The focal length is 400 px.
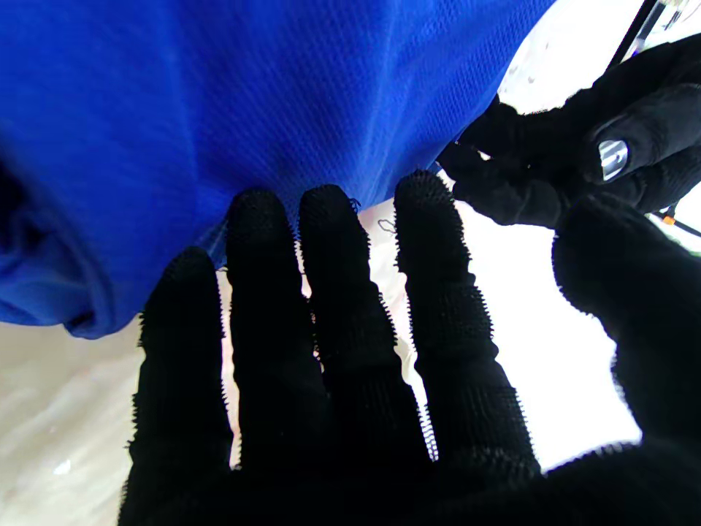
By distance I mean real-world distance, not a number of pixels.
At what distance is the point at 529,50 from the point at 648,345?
349 mm

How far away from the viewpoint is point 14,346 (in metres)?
0.122

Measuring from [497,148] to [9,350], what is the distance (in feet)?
0.770

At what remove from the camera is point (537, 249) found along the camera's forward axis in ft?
2.734

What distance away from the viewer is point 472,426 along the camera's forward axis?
83mm

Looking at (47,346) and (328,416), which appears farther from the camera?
(47,346)

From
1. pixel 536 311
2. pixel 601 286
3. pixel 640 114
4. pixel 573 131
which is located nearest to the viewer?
pixel 601 286

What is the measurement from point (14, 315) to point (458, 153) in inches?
7.43

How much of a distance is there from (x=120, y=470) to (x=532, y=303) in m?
0.710

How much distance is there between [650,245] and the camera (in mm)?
66

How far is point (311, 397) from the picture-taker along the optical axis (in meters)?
0.087

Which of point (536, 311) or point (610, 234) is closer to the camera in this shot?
point (610, 234)

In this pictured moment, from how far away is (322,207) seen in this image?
0.350 ft

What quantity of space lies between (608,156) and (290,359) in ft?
0.470

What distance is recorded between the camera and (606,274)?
0.069 meters

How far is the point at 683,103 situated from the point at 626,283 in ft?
0.489

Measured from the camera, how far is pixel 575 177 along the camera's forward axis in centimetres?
19.5

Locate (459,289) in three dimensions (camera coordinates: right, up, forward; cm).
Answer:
(2.8, -0.7, 9.9)

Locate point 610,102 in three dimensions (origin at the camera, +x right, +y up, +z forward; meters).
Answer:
(0.143, 0.088, 0.210)

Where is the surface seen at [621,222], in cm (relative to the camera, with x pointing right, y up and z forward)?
(5.1, 0.8, 7.2)

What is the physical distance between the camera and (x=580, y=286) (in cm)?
7.4

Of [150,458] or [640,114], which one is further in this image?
[640,114]

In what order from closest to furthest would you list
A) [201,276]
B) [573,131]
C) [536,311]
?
[201,276] → [573,131] → [536,311]
